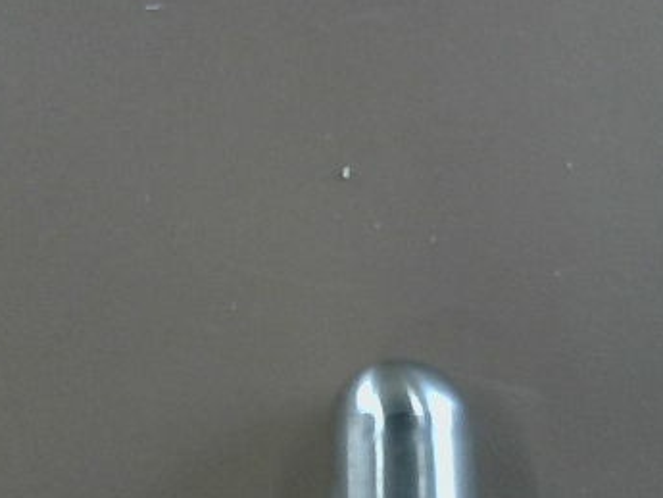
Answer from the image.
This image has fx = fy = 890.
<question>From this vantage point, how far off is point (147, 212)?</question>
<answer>0.172 m.</answer>
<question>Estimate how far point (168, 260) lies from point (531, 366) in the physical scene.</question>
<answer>0.071 m.</answer>
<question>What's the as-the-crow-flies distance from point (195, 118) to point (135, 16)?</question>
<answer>0.023 m.</answer>
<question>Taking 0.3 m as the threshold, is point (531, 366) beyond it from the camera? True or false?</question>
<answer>False.</answer>
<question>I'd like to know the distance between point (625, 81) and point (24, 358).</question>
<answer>0.125 m.</answer>
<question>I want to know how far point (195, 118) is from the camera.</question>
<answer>0.173 m.</answer>
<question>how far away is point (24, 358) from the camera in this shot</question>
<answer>0.170 m.</answer>
